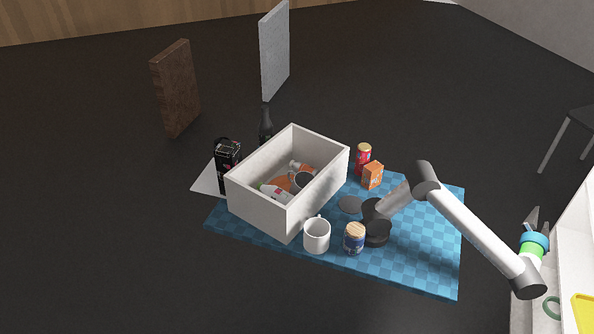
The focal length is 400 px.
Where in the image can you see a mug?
(316,230)

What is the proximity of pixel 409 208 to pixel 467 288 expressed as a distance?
0.80 meters

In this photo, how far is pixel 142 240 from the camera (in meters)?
2.15

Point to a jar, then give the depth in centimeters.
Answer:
[354, 238], 122.2 centimeters

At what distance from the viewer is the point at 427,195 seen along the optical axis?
1.16m

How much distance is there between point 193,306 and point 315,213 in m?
0.86

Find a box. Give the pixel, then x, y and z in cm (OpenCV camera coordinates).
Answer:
(372, 175), at (27.5, 3.0, 145.8)

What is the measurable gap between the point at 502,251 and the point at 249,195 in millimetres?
758

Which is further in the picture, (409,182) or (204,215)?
(204,215)

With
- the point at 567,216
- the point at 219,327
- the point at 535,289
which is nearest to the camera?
the point at 535,289

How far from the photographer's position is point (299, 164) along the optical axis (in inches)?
60.94

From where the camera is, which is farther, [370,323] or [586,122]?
[586,122]

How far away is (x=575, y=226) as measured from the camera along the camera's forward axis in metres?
1.56

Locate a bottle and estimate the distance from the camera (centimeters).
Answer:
(303, 167), 153.8 centimeters

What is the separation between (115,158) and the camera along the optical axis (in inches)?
105.01

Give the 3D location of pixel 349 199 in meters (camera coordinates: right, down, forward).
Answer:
(0.194, 0.118, 1.466)

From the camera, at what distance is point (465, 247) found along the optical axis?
2138mm

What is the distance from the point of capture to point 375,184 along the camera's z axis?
1513 millimetres

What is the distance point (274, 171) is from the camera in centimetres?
156.1

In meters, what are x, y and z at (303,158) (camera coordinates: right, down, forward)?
(0.028, -0.036, 1.594)

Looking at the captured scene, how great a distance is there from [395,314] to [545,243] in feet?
2.79
